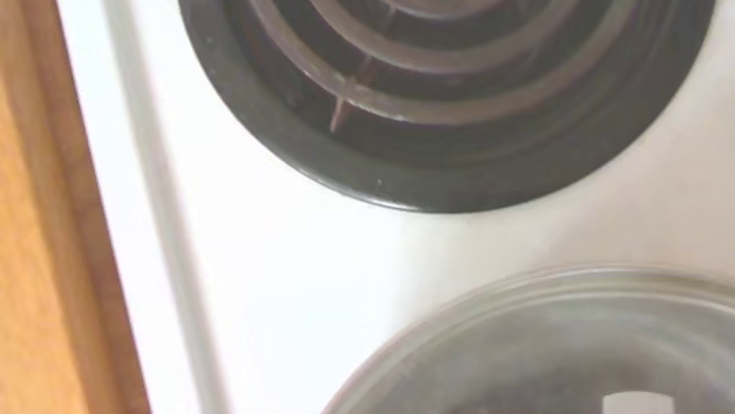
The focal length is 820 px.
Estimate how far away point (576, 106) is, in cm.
29.0
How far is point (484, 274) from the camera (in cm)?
29.1
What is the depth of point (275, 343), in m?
0.29
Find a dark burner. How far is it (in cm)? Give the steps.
Pixel: (422, 90)
Opposite edges: (219, 90), (675, 90)
Size in pixels = 675 - 219 = 456 px
Real size ≈ 16.0 cm
Distance from the camera = focal length × real size / size in pixels = 820 × 16.0 / 456 = 28.8 cm
